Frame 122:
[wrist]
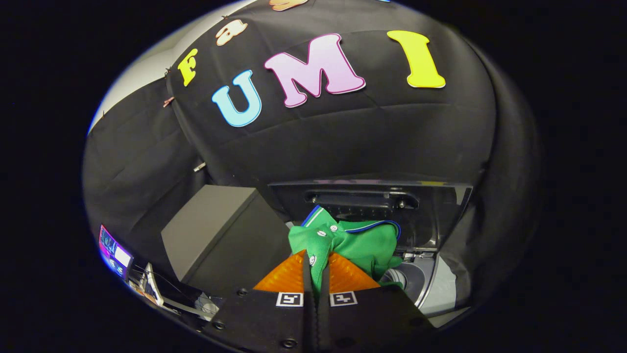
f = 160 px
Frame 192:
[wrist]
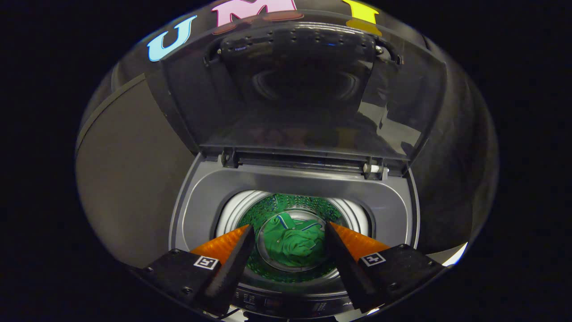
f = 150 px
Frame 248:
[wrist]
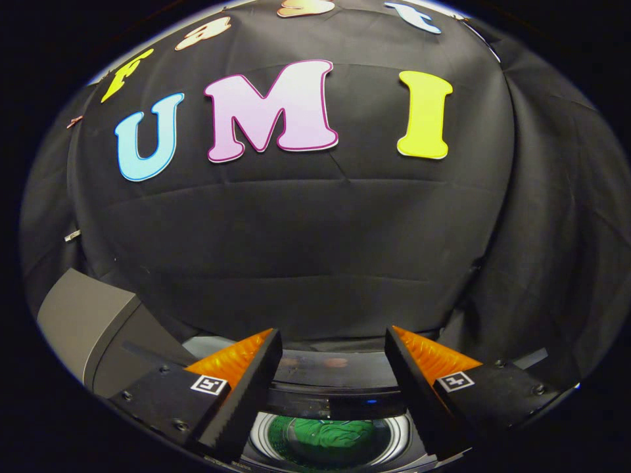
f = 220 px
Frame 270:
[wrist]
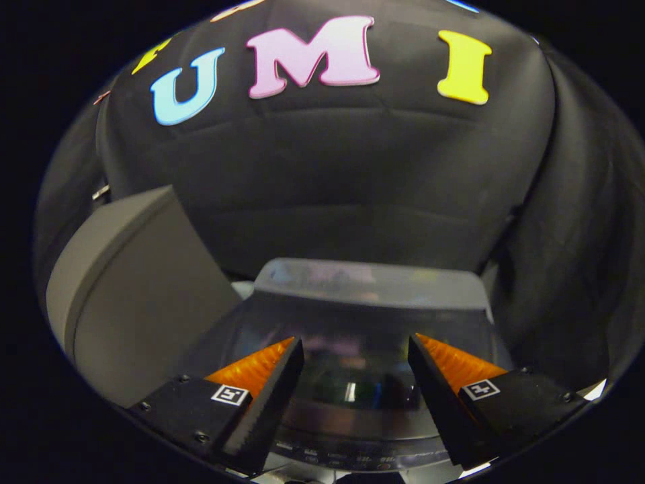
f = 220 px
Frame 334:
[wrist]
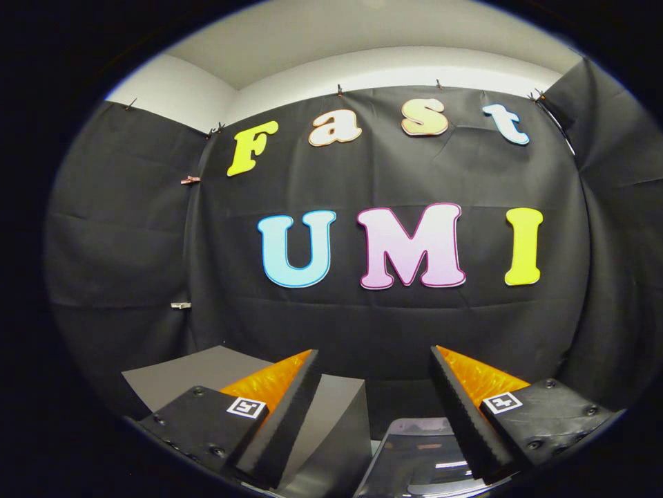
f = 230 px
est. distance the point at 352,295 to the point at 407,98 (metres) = 1.009
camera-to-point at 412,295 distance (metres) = 0.697
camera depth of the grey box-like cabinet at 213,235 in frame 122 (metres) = 0.272
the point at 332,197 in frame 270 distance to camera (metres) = 0.538
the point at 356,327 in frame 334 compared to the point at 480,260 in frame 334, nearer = point at 480,260 in frame 334
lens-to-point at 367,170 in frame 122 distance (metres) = 0.757
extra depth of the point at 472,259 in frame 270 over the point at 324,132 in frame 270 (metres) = 0.132
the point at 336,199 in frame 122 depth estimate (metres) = 0.277
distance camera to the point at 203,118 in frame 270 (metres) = 0.417
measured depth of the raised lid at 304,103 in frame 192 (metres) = 0.144
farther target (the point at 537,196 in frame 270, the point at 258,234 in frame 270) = point at 258,234 in frame 270
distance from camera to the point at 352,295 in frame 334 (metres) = 0.770
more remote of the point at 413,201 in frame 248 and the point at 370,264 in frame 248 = point at 370,264 in frame 248
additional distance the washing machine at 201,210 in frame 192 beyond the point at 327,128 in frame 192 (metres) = 0.057
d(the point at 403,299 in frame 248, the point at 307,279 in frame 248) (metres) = 0.322
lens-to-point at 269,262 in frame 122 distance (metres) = 0.394
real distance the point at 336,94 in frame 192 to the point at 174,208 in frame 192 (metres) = 0.302
